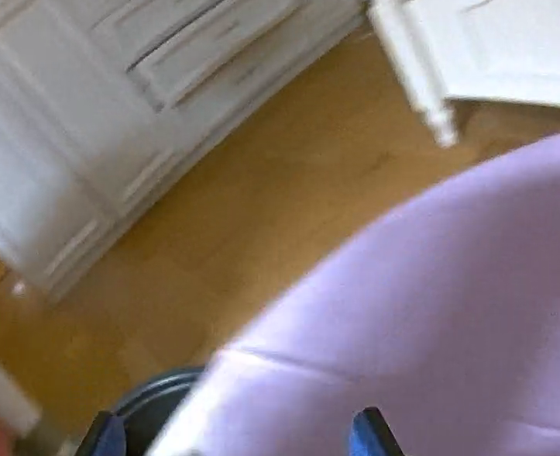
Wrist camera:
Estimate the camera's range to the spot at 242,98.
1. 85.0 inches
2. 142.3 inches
1. 85.0 inches
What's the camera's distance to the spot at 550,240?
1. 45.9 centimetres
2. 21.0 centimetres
2. 21.0 centimetres
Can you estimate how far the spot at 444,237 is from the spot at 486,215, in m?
0.027 metres
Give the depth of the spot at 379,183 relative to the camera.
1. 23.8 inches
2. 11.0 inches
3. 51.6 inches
3. 51.6 inches
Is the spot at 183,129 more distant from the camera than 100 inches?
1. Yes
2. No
2. No
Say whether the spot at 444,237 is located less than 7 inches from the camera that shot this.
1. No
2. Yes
1. No
